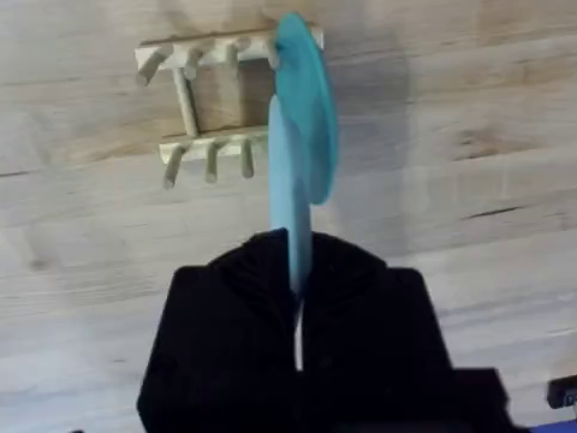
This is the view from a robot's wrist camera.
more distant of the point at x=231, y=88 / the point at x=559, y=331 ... point at x=559, y=331
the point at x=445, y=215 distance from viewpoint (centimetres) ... 39
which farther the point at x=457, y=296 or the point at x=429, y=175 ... point at x=457, y=296
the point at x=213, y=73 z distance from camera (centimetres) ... 31
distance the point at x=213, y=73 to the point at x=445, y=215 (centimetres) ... 23
